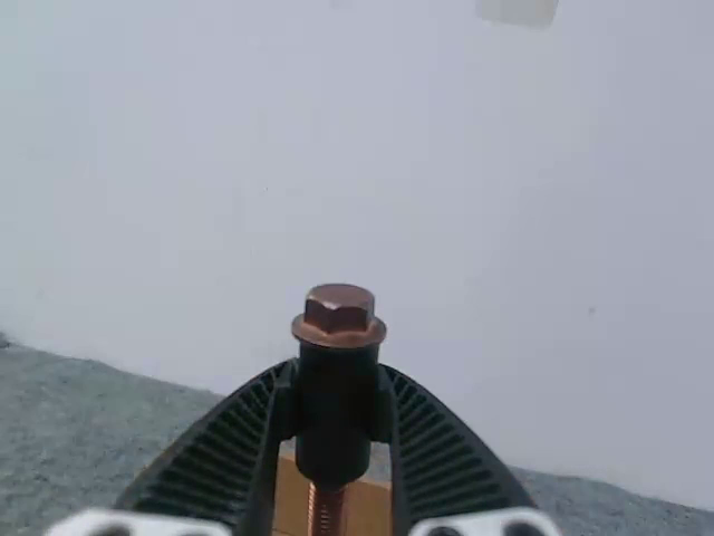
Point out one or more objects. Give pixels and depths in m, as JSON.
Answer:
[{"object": "pale wall", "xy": [502, 168], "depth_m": 0.382}, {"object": "black sleeve", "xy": [336, 414], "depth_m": 0.112}]

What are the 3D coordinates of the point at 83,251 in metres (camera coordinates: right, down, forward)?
(-0.256, -0.015, 0.453)

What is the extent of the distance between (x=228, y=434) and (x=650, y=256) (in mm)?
361

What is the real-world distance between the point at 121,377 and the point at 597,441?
422mm

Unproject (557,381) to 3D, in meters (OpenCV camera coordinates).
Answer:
(0.145, 0.086, 0.386)

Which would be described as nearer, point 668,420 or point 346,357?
point 346,357

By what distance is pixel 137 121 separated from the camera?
17.04 inches

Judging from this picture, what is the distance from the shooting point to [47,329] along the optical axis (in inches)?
18.33

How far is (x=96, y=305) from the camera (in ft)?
1.49

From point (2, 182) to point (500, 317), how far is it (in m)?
0.46

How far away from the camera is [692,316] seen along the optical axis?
364mm

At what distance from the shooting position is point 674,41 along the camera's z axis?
1.154ft

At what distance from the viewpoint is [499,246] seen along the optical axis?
1.271 ft

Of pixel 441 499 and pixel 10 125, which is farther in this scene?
pixel 10 125

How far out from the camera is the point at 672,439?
0.37 meters

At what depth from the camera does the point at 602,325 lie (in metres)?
0.38

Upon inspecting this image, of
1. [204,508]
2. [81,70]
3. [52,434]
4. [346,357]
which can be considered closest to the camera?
[204,508]

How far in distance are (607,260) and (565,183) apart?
0.213 feet
